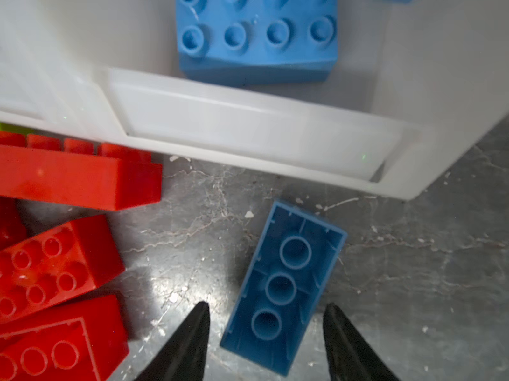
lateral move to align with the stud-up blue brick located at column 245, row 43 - 0.007 m to the left
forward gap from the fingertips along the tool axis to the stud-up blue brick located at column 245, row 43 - 0.033 m
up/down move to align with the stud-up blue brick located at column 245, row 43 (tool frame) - 0.098 m up
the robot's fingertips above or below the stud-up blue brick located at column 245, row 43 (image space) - below
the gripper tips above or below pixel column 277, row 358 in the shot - above
